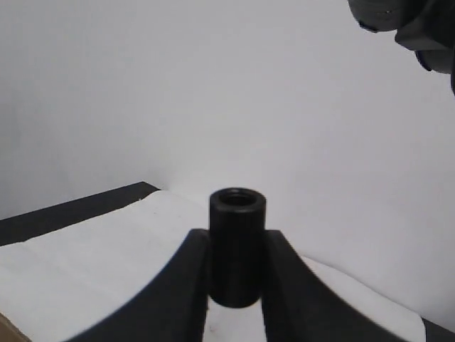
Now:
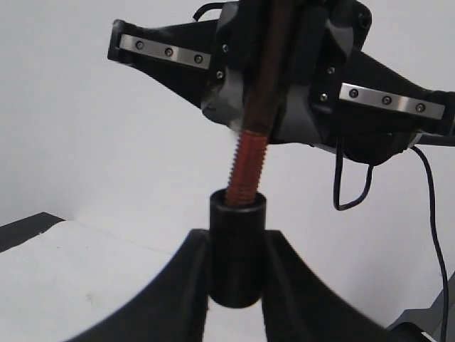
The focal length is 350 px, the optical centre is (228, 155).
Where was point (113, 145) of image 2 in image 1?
[205, 120]
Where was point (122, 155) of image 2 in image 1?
[213, 130]
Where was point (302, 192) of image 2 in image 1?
[407, 175]
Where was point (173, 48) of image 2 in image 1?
moved
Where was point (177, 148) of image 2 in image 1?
[267, 124]
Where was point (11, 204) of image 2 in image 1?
[116, 173]
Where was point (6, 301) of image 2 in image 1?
[110, 255]
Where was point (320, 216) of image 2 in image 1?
[427, 204]
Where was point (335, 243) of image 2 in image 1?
[444, 235]
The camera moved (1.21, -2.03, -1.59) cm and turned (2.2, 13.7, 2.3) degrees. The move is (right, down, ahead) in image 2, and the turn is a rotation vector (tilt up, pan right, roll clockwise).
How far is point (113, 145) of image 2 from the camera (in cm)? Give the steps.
Match in image 1: (205, 120)
Lens distortion: small
Corrected for the turn = (205, 120) rotated by (-2.2, -13.7, -2.3) degrees = (117, 135)
Parallax in y = 135 − 145 = -10 px
Pixels from centre = 135 − 155 = -20 px
Depth = (focal length × move down − pixels from centre × move ahead) ÷ parallax = (350 × (-2.03) − (-20) × (-1.59)) ÷ (-10) = (-710.5 − 31.8) ÷ (-10) = -742.3 ÷ (-10) = 74.2 cm
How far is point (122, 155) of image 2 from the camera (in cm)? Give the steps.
Match in image 1: (213, 130)
Lens distortion: small
Corrected for the turn = (213, 130) rotated by (-2.2, -13.7, -2.3) degrees = (126, 145)
Parallax in y = 145 − 155 = -10 px
Pixels from centre = 145 − 155 = -10 px
Depth = (focal length × move down − pixels from centre × move ahead) ÷ parallax = (350 × (-2.03) − (-10) × (-1.59)) ÷ (-10) = (-710.5 − 15.9) ÷ (-10) = -726.4 ÷ (-10) = 72.6 cm
